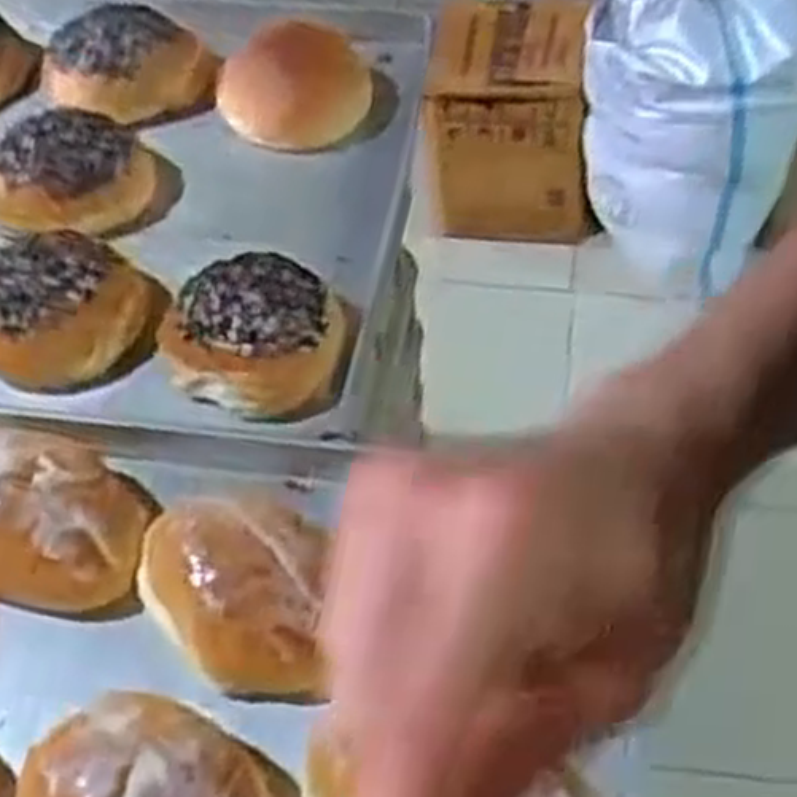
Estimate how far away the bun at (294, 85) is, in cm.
94.9
